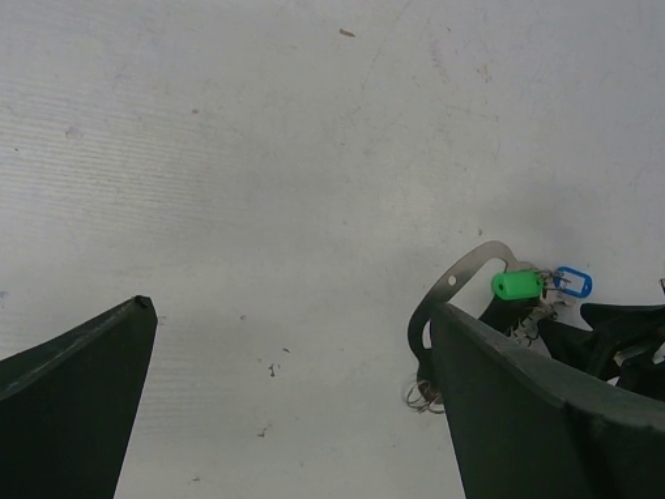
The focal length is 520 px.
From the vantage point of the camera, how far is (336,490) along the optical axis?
367 mm

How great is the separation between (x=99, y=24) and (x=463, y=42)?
0.263 metres

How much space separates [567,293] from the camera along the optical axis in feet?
1.524

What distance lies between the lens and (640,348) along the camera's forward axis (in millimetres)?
340

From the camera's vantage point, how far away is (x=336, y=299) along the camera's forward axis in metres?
0.361

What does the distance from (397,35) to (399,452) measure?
309 mm

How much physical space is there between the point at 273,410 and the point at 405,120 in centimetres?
22.6

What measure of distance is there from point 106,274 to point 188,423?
0.349ft

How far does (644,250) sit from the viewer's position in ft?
1.679

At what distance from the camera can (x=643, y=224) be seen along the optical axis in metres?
0.509

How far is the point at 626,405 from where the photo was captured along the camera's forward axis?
7.8cm

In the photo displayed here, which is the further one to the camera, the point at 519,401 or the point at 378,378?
the point at 378,378

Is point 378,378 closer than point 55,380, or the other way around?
point 55,380

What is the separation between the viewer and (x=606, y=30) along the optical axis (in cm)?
47.5

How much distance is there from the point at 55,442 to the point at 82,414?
11 mm

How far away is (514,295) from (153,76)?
1.041ft

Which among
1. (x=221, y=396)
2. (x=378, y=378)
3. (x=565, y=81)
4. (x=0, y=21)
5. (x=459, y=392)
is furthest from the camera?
(x=565, y=81)

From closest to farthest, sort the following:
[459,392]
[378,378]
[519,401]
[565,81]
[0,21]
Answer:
[519,401] < [459,392] < [0,21] < [378,378] < [565,81]

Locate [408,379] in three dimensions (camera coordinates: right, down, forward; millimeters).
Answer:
(57, 98, 391)

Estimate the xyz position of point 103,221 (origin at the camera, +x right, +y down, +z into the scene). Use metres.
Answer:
(-0.132, -0.016, 0.290)

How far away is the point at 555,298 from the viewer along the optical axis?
0.458m

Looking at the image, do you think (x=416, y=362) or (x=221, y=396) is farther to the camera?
(x=416, y=362)

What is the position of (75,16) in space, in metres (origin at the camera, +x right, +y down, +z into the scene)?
(-0.144, -0.131, 0.279)
